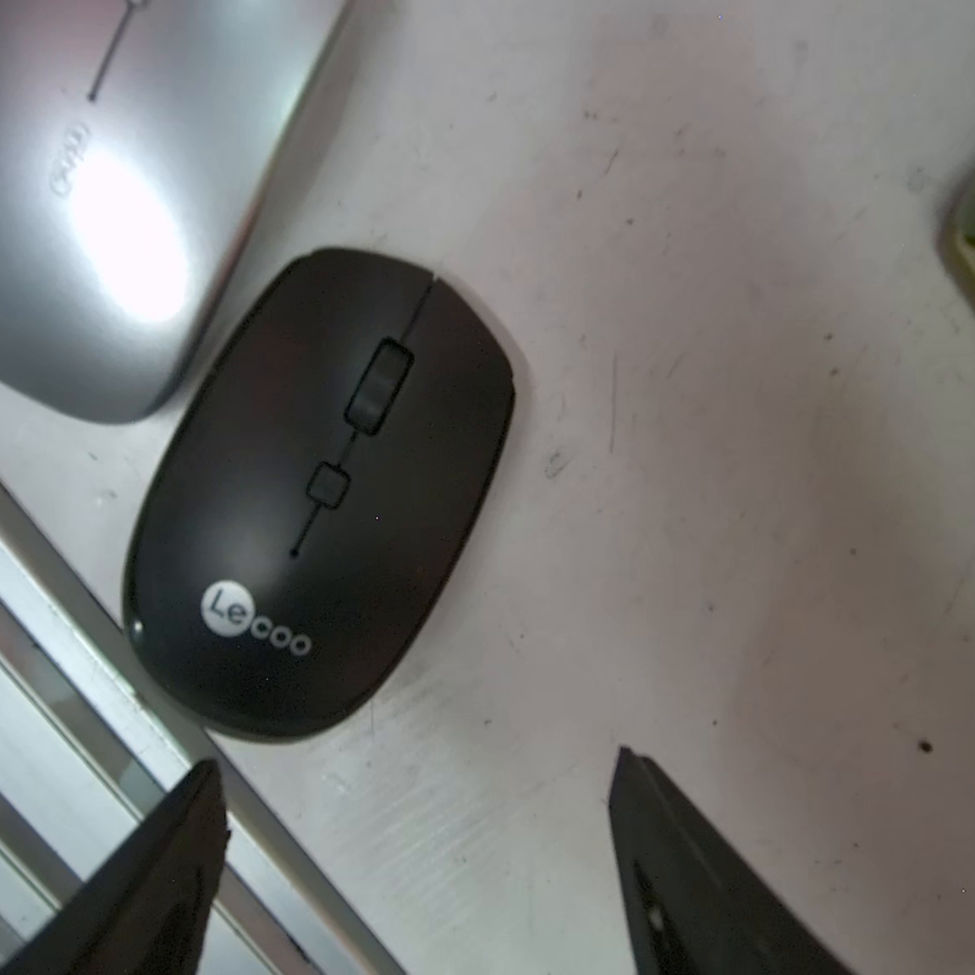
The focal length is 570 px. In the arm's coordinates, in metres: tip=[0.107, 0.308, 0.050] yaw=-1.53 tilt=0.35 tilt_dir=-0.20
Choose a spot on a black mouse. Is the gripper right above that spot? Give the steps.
Black mouse: pixel (334, 451)
Where the gripper would land: (418, 670)
Error right in the picture ≈ -0.017 m
Error up in the picture ≈ 0.051 m
Picture right, in the arm's axes = (cos(yaw), sin(yaw)) = (cos(-1.53), sin(-1.53)) = (0.041, -0.999)
Picture up, in the arm's axes = (-sin(yaw), cos(yaw)) = (0.999, 0.041)
Move = error right × picture right + error up × picture up = -0.017 × (0.041, -0.999) + 0.051 × (0.999, 0.041) = (0.050, 0.019) m
Target = tip + move = (0.107, 0.308) + (0.050, 0.019) = (0.157, 0.327) m
Distance to move = √(0.050² + 0.019²) = 0.053 m
Lined up (within 0.02 m)? 0.053 ≥ 0.02, so no
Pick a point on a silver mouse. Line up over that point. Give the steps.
Silver mouse: pixel (114, 77)
Where the gripper would land: (418, 670)
Error right in the picture ≈ -0.053 m
Error up in the picture ≈ 0.109 m
Picture right, in the arm's axes = (cos(yaw), sin(yaw)) = (cos(-1.53), sin(-1.53)) = (0.041, -0.999)
Picture up, in the arm's axes = (-sin(yaw), cos(yaw)) = (0.999, 0.041)
Move = error right × picture right + error up × picture up = -0.053 × (0.041, -0.999) + 0.109 × (0.999, 0.041) = (0.107, 0.057) m
Target = tip + move = (0.107, 0.308) + (0.107, 0.057) = (0.214, 0.365) m
Distance to move = √(0.107² + 0.057²) = 0.121 m
Lined up to begin with (within 0.02 m)? 0.121 ≥ 0.02, so no
